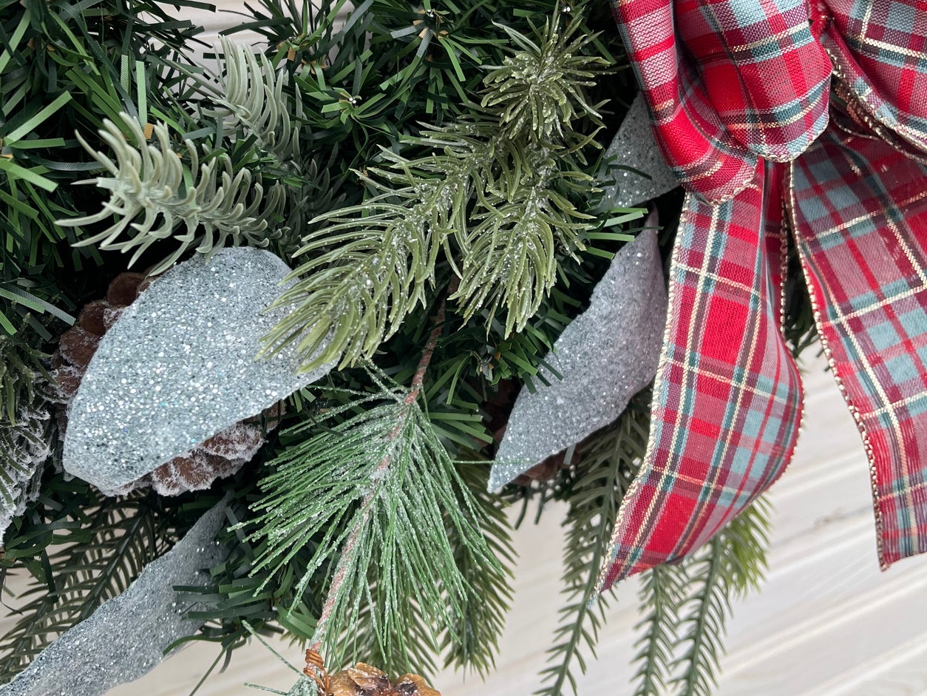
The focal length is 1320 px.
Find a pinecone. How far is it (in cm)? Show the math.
Position in the image: (182, 465)
Edges: (77, 319), (222, 476)
Apparent span = √((222 - 77)² + (476 - 319)²) = 214 px
Real span ≈ 5.6 cm
Depth = focal length · real span / apparent span = 1320 · 5.6 / 214 = 34.5 cm
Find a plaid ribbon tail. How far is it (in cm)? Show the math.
Position in the image: (713, 381)
Edges: (675, 556), (765, 163)
Apparent span = √((765 - 675)² + (556 - 163)²) = 403 px
Real span ≈ 11.9 cm
Depth = focal length · real span / apparent span = 1320 · 11.9 / 403 = 39.0 cm
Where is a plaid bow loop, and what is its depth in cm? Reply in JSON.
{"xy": [721, 44], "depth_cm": 36.7}
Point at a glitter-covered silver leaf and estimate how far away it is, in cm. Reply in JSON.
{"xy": [103, 639], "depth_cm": 33.6}
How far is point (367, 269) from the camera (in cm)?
32.2
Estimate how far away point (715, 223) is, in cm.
39.0
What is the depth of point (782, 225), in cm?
42.7
